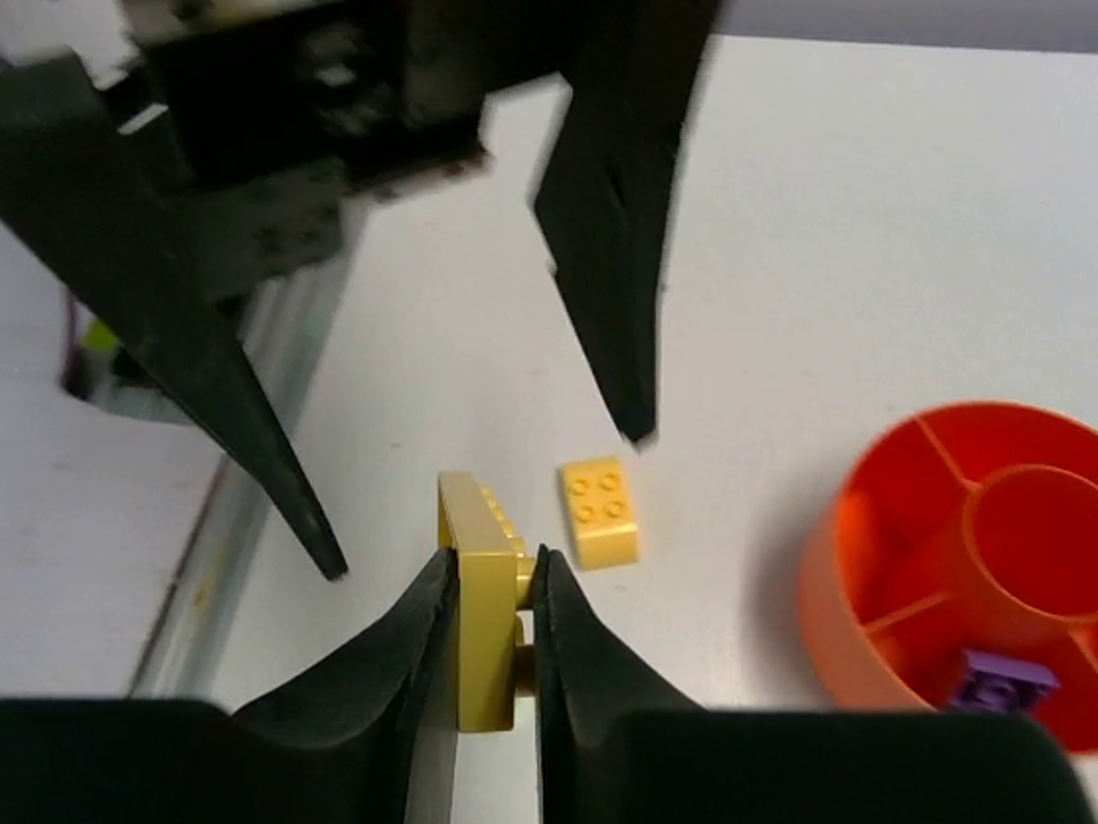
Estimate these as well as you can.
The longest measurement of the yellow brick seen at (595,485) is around 57 millimeters.
